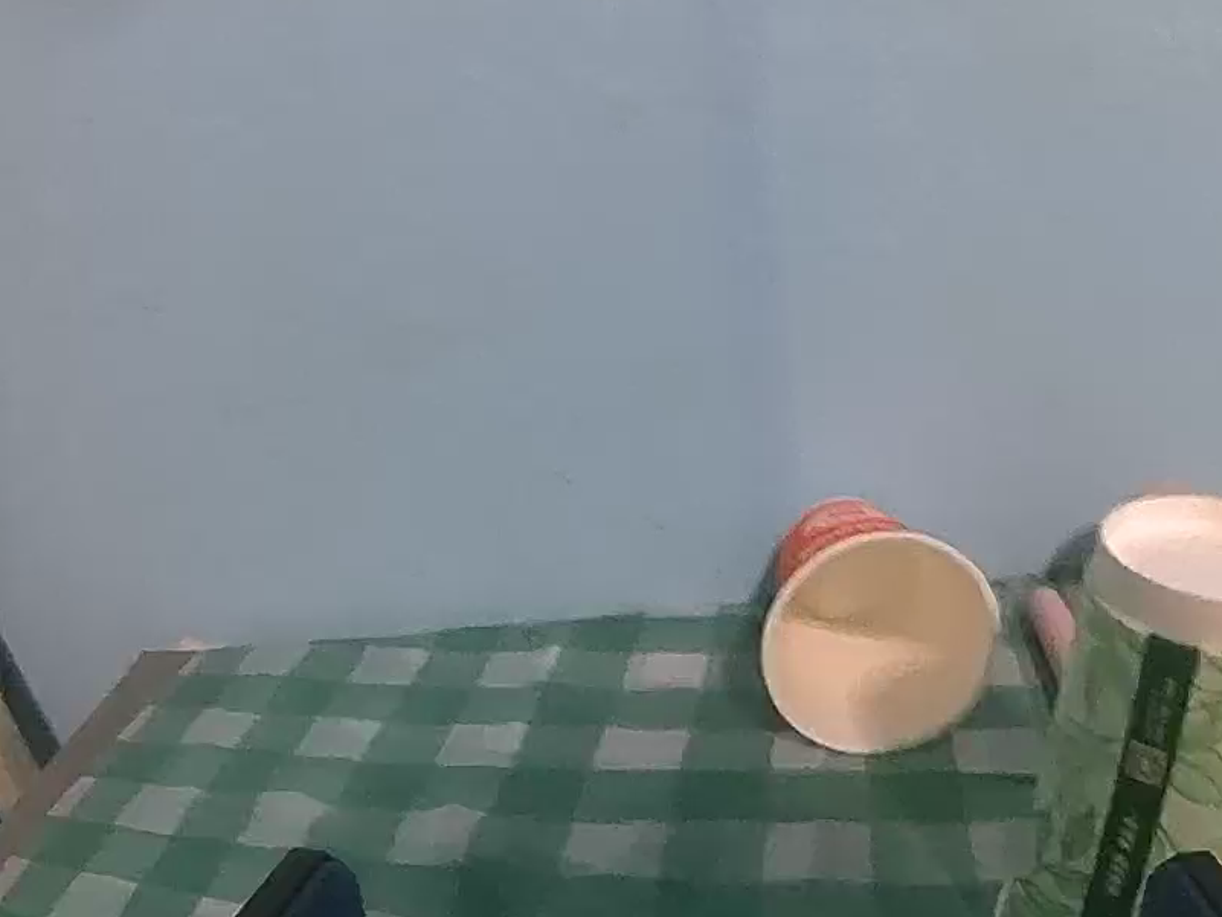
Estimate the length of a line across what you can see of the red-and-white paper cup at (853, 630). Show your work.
Physical size ≈ 9.3 cm
Edge pixels: (765, 585), (979, 695)
Apparent size = sqrt((979 - 765)^2 + (695 - 585)^2) = 241 px
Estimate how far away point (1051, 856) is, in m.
0.229
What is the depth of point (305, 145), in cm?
36.3
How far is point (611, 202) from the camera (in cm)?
38.4
